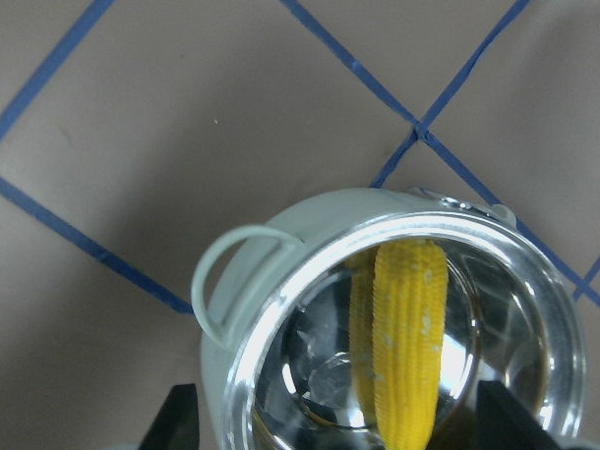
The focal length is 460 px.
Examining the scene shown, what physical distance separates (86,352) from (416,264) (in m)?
0.255

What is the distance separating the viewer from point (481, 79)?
0.404 metres

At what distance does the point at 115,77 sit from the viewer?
1.084 ft

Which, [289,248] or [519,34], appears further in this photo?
[519,34]

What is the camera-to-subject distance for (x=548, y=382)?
31.1cm

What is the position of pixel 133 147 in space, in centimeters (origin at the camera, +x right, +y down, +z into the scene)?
(-12.4, -5.7, 33.9)

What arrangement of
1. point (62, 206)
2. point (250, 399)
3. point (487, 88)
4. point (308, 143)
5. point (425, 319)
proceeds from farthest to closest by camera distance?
point (487, 88)
point (308, 143)
point (62, 206)
point (425, 319)
point (250, 399)

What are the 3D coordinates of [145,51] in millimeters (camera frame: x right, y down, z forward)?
(-113, -127, 333)

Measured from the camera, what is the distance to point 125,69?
0.331m

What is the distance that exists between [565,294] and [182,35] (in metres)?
0.321

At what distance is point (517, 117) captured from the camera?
1.372ft

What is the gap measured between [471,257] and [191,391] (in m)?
0.238

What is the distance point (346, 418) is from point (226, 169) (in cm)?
21.9

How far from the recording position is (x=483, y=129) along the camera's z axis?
41.1cm

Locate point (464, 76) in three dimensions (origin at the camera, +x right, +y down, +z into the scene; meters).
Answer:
(0.144, -0.130, 0.400)

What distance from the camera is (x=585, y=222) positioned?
1.482 feet

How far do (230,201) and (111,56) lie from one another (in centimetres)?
13.5

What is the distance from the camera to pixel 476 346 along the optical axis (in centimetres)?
36.4

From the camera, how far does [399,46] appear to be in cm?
38.2

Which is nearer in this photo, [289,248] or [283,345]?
[289,248]

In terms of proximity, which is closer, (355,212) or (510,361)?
(355,212)

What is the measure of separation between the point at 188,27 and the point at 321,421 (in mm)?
317

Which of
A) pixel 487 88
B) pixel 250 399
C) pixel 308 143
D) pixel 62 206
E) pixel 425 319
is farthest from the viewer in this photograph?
pixel 487 88
